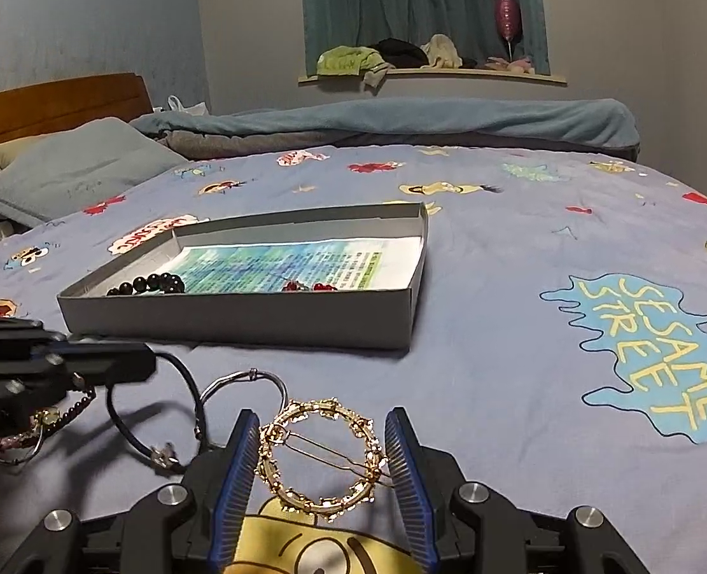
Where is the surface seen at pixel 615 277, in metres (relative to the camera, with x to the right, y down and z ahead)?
(0.206, -0.013, 0.258)

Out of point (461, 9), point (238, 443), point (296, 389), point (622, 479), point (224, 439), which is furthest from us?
point (461, 9)

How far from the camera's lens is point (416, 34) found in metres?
2.39

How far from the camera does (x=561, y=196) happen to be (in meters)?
0.51

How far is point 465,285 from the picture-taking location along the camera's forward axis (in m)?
0.27

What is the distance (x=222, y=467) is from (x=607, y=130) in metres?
1.28

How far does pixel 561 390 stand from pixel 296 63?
2.52m

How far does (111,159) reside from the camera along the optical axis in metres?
1.03

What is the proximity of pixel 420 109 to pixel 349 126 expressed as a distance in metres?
0.24

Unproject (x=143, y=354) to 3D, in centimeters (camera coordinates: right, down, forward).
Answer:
(-9.6, 3.0, 16.0)

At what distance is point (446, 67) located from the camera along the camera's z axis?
208.3 cm

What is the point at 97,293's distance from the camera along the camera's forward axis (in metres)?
0.31

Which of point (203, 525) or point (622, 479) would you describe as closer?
point (203, 525)

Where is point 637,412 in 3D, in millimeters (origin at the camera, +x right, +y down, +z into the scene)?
(139, 55, 145)

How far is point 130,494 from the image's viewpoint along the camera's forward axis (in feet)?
0.43

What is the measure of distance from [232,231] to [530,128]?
989mm

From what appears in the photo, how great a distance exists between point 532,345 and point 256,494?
15.9 centimetres

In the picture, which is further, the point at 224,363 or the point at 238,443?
the point at 224,363

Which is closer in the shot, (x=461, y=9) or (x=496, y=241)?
(x=496, y=241)

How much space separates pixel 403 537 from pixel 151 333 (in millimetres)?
215

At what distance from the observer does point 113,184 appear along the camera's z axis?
0.93 meters

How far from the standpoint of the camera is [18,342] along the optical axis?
133 millimetres

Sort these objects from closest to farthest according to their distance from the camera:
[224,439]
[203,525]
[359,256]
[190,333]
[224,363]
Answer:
[203,525]
[224,439]
[224,363]
[190,333]
[359,256]
